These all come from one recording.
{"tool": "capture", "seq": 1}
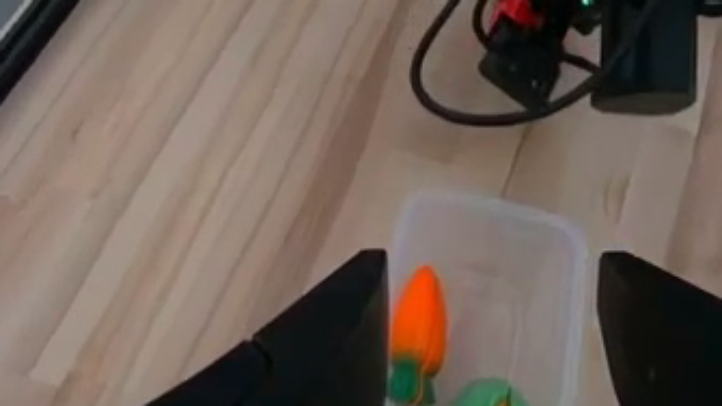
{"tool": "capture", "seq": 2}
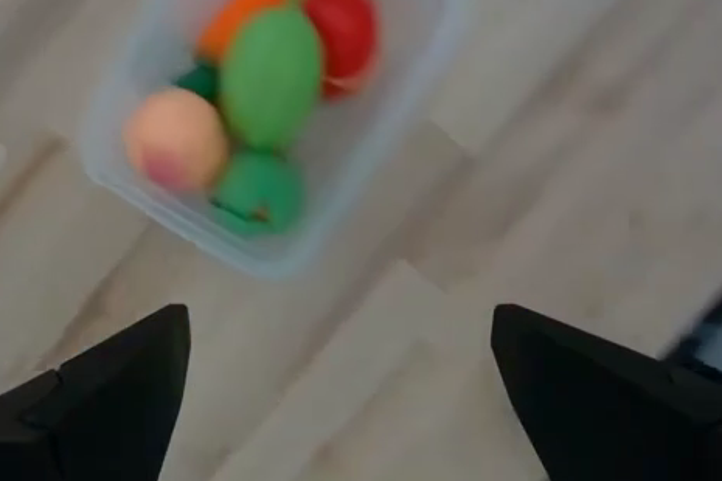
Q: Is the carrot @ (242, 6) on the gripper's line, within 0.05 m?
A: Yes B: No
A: B
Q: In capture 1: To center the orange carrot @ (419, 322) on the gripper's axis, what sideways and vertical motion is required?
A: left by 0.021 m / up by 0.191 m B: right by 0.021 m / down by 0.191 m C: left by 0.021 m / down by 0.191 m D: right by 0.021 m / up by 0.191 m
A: C
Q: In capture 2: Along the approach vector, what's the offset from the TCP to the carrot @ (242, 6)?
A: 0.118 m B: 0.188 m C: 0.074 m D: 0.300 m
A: B
